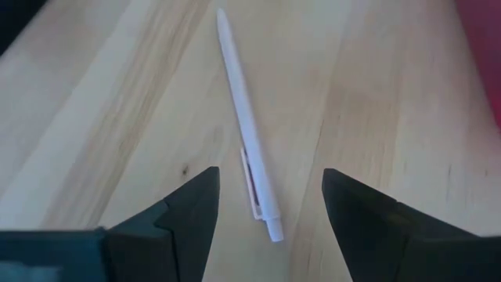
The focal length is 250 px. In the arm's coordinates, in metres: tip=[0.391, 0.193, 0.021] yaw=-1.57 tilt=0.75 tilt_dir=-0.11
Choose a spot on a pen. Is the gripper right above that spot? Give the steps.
Pen: at (263, 200)
Spot straight below the gripper: (265, 192)
Gap right in the picture ≈ -0.001 m
Gap up in the picture ≈ -0.004 m
Picture right, in the arm's axes = (cos(yaw), sin(yaw)) = (cos(-1.57), sin(-1.57)) = (0.001, -1.000)
Picture up, in the arm's axes = (-sin(yaw), cos(yaw)) = (1.000, 0.001)
Move = gap right * picture right + gap up * picture up = -0.001 * (0.001, -1.000) + (-0.004) * (1.000, 0.001) = (-0.004, 0.001) m
Goal = tip + move = (0.391, 0.193) + (-0.004, 0.001) = (0.387, 0.194) m
Distance to move = sqrt((-0.004)^2 + 0.001^2) = 0.004 m
Lined up (within 0.02 m)? 0.004 < 0.02, so yes
